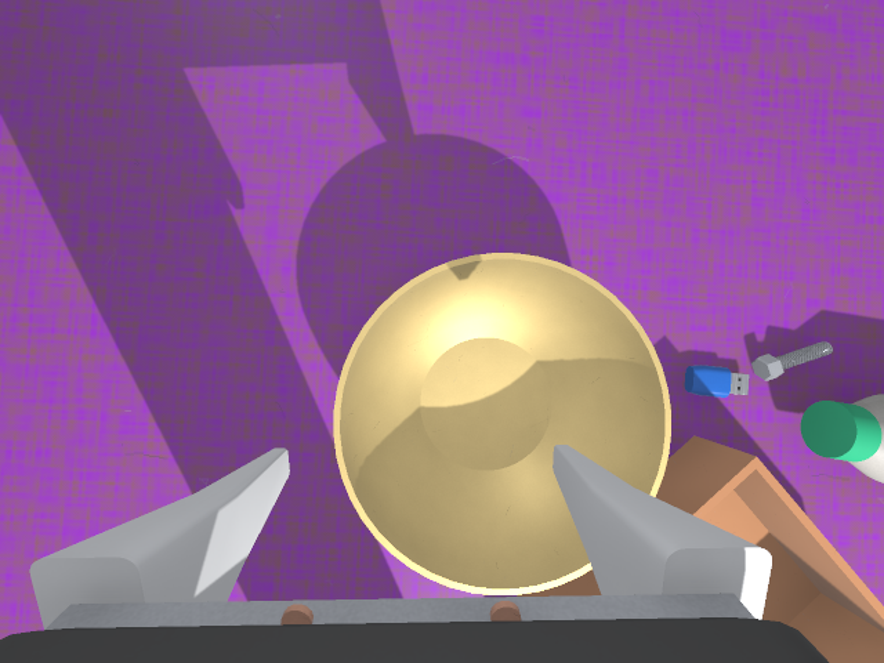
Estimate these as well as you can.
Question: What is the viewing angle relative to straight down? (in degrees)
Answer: 3

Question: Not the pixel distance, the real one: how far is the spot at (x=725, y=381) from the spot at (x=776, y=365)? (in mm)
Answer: 29

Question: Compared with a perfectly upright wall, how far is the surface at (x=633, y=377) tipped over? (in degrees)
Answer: 18

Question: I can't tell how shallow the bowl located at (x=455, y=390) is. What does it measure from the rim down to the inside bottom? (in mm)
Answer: 54

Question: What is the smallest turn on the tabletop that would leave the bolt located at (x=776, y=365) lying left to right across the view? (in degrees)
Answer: 18

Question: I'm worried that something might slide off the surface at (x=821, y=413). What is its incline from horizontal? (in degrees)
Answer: 90

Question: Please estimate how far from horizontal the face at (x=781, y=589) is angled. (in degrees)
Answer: 0

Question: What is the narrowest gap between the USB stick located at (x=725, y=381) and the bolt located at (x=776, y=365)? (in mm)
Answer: 8

